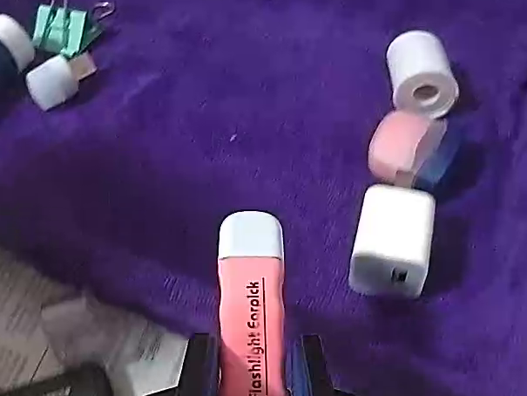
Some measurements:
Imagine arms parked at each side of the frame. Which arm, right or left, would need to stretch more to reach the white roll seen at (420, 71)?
left

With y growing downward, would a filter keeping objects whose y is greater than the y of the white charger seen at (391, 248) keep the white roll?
no

